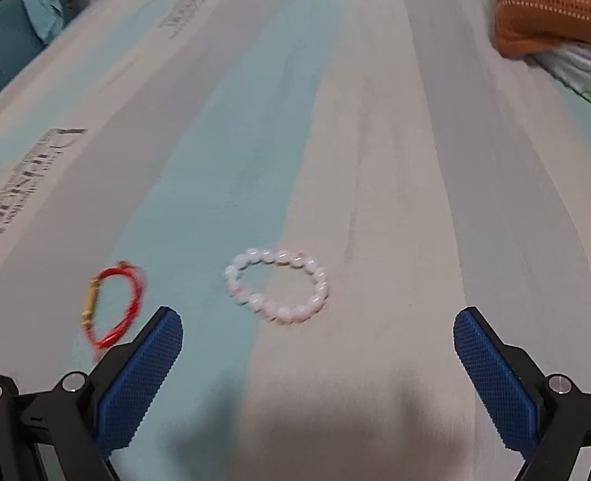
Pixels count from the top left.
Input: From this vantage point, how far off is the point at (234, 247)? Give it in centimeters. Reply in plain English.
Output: Along the camera's viewing axis, the point at (234, 247) is 27.3 cm out.
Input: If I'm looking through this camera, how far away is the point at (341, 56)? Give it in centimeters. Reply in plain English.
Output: From the viewpoint of this photo, the point at (341, 56) is 48.0 cm away.
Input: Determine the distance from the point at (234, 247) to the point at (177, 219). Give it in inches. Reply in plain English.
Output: distance from the point at (234, 247) to the point at (177, 219) is roughly 2.6 in
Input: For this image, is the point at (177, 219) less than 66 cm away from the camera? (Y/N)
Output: Y
